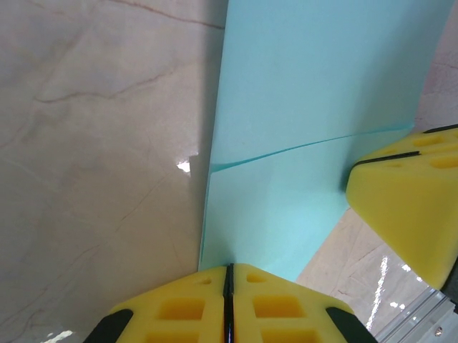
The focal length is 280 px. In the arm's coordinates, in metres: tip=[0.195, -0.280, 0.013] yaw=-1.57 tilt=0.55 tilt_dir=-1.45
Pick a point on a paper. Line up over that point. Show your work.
Paper: at (308, 93)
Where the gripper would land: (227, 278)
Offset right in the picture ≈ 0.026 m
Offset up in the picture ≈ 0.057 m
Picture right, in the arm's axes = (cos(yaw), sin(yaw)) = (cos(-1.57), sin(-1.57)) = (0.001, -1.000)
Picture up, in the arm's axes = (-sin(yaw), cos(yaw)) = (1.000, 0.001)
Move = offset right × picture right + offset up × picture up = 0.026 × (0.001, -1.000) + 0.057 × (1.000, 0.001) = (0.057, -0.026) m
New position = tip + move = (0.195, -0.280) + (0.057, -0.026) = (0.252, -0.306) m
Length of the move = √(0.057² + (-0.026)²) = 0.063 m
Lined up before the move (within 0.02 m)? 0.063 ≥ 0.02, so no
